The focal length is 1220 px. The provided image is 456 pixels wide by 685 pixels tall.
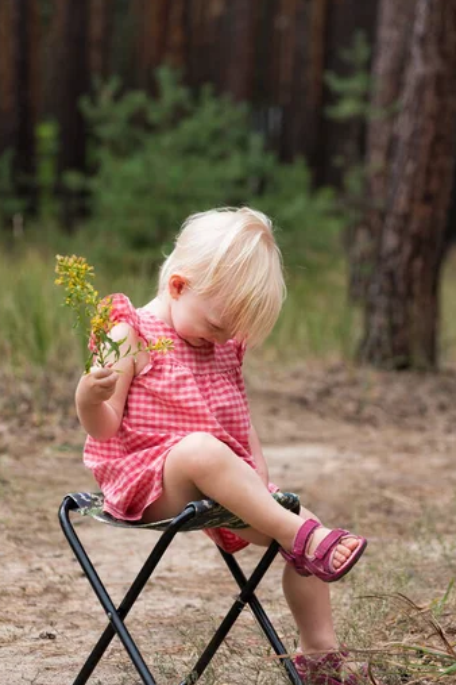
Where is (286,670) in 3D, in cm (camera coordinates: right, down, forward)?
(14, 77, 288)

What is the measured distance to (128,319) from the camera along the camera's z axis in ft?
9.60

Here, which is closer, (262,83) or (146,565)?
(146,565)

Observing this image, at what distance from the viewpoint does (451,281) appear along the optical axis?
12793 mm

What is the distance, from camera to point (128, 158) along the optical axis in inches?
441

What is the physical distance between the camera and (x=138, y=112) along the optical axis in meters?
16.6

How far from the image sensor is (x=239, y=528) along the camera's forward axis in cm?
285

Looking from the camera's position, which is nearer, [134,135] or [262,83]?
[134,135]

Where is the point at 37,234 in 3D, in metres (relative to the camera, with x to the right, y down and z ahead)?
(-1.90, -1.07, 12.13)

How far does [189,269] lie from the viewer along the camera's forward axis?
2871 mm

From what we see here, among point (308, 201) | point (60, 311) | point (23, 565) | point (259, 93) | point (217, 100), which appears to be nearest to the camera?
point (23, 565)

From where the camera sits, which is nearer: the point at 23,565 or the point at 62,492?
the point at 23,565

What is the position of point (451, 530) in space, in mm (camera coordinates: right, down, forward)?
(845, 710, 4628)

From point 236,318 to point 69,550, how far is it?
176 cm

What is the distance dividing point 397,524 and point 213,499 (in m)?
2.21

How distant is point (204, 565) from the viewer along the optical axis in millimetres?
4244

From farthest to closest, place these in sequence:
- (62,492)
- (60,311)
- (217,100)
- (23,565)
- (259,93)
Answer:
1. (259,93)
2. (217,100)
3. (60,311)
4. (62,492)
5. (23,565)

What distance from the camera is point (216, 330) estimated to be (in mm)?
2914

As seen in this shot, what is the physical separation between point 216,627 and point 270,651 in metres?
0.34

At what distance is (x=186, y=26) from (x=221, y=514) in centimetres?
1477

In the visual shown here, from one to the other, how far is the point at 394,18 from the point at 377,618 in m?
6.53

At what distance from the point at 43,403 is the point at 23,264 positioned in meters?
2.55

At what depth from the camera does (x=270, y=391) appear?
7.13 m
